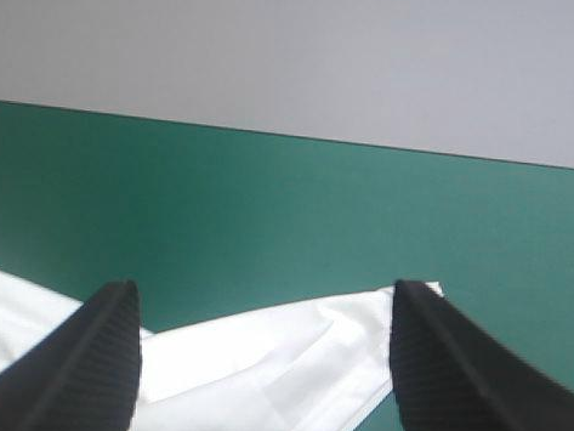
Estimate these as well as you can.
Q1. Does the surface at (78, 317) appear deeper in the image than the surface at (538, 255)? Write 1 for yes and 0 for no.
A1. 0

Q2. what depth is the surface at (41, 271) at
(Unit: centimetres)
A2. Somewhere near 51.5 centimeters.

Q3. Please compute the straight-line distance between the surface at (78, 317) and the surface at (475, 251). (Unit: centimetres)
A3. Best guess: 45.4 centimeters.

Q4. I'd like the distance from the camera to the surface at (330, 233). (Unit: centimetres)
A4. Depth: 52.7 centimeters.

